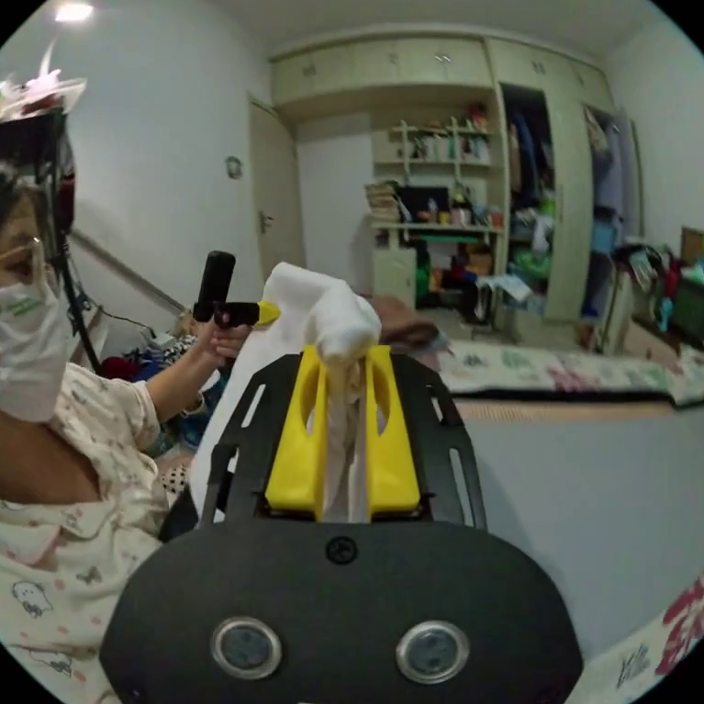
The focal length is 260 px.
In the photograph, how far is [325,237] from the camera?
12.861ft

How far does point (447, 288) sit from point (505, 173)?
68.55 inches

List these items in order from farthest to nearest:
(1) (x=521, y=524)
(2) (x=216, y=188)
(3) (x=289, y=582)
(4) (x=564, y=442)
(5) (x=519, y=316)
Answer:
(5) (x=519, y=316) > (2) (x=216, y=188) > (4) (x=564, y=442) > (1) (x=521, y=524) > (3) (x=289, y=582)

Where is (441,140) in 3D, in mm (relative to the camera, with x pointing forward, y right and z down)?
(2833, 1274, -2936)

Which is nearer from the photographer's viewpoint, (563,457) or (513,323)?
(563,457)

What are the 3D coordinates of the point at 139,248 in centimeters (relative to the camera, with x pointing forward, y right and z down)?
(150.8, -162.3, -80.1)

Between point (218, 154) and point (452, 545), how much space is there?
3213 mm

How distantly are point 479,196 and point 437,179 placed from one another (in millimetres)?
658

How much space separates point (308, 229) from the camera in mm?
3942

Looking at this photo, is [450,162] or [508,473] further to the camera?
[450,162]

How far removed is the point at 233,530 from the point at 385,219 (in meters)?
3.39

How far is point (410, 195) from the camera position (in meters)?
2.99

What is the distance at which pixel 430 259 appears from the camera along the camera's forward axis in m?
3.34

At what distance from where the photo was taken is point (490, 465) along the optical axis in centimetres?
52.0

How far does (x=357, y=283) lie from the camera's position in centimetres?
404.4

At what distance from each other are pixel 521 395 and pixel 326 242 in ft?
12.58

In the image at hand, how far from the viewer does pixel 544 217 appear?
243.3cm

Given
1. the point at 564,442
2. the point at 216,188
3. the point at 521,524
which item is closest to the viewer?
the point at 521,524

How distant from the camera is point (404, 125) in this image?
285.6 cm

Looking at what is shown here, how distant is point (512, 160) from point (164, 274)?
391.0 centimetres

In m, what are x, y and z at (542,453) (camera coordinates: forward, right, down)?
(0.527, 0.482, 0.254)

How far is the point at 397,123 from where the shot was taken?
2.91 metres

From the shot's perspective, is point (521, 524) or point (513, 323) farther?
point (513, 323)
